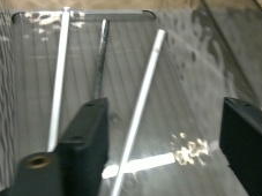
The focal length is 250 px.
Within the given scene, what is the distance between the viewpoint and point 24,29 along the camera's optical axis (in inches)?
9.45

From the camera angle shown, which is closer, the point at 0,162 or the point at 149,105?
the point at 0,162

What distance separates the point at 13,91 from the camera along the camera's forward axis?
0.667 feet

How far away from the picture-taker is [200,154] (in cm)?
20.7

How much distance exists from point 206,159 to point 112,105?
0.298 ft

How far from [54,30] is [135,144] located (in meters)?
0.136

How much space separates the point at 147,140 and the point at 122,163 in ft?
0.095

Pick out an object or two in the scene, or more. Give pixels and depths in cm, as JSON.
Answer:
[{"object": "thin rod", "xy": [135, 122], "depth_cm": 20.6}]

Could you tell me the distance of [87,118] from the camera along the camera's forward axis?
87mm

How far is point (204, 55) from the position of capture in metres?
0.201

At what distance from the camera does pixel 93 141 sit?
0.250ft

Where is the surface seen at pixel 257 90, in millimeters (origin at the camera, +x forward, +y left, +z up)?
(219, -115, 7)

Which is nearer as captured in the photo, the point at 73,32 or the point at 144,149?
the point at 144,149

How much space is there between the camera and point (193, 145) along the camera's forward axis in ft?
0.689

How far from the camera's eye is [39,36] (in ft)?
0.785

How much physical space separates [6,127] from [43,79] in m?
0.067

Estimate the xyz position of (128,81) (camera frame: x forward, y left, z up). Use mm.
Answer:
(232, 2, 15)

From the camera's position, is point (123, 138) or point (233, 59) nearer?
point (233, 59)
